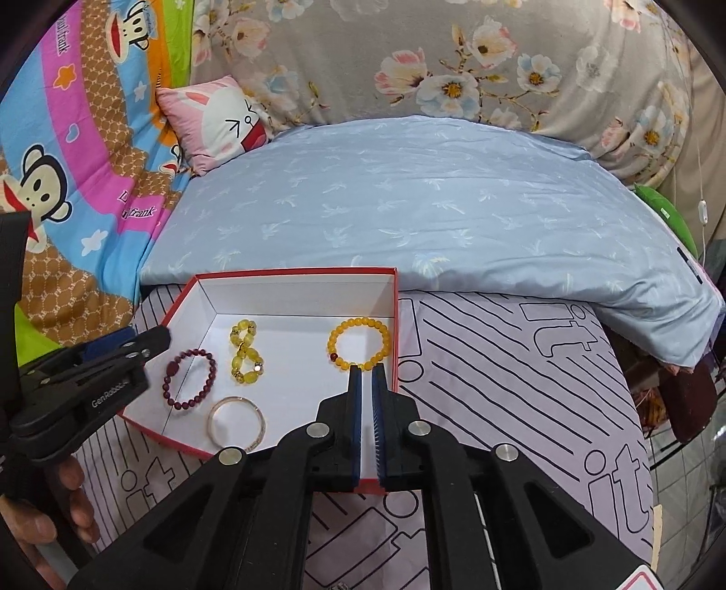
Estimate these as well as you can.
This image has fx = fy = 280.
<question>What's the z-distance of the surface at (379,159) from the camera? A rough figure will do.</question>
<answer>59 centimetres</answer>
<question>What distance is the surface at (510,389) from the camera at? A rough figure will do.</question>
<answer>22 centimetres</answer>
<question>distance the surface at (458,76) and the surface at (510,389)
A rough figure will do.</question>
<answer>96 centimetres</answer>
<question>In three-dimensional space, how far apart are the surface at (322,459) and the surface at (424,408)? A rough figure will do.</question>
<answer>17 centimetres</answer>
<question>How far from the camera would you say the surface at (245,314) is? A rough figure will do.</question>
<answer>32 centimetres</answer>
